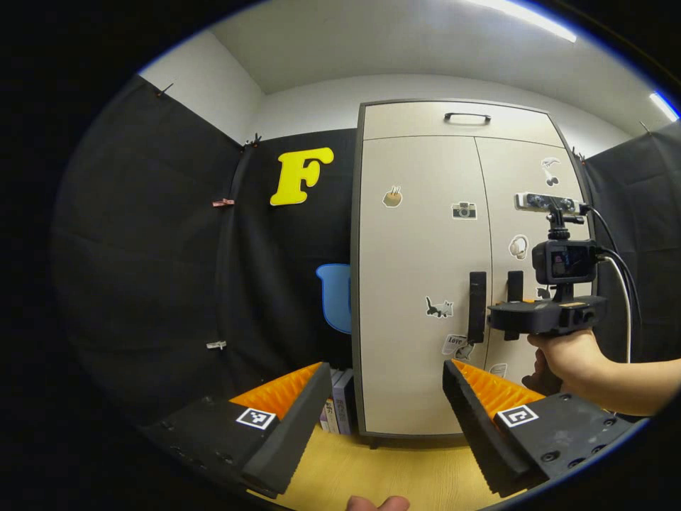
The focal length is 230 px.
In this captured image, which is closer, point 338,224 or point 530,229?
point 530,229

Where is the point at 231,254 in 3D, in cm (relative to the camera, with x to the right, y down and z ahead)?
(-48.9, -0.6, 93.2)

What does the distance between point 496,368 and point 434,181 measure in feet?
1.506

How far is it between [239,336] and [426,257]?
908mm

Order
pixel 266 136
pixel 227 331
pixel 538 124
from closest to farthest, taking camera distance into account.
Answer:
pixel 538 124 → pixel 227 331 → pixel 266 136

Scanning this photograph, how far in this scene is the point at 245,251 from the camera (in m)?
0.937

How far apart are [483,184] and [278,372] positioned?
1.100 meters

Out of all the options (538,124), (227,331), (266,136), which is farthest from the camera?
(266,136)

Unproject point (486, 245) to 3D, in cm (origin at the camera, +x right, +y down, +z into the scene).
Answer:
(27.0, -2.1, 35.8)

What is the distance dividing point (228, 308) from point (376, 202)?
83.7 cm

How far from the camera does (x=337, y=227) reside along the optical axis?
89.7cm

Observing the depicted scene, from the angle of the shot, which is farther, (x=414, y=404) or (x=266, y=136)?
(x=266, y=136)

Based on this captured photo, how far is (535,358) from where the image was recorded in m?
0.293

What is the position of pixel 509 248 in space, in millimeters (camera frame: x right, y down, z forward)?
(314, -16, 340)

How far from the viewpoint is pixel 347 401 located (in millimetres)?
525

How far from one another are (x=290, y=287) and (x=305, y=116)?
4.029 feet

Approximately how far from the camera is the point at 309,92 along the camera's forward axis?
4.315 ft

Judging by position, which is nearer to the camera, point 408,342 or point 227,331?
point 408,342

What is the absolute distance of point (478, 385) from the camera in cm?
8.8

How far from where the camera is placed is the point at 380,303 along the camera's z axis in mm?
420

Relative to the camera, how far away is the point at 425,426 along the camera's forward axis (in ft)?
1.180

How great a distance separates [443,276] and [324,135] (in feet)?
3.252

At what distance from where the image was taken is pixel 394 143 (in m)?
0.445
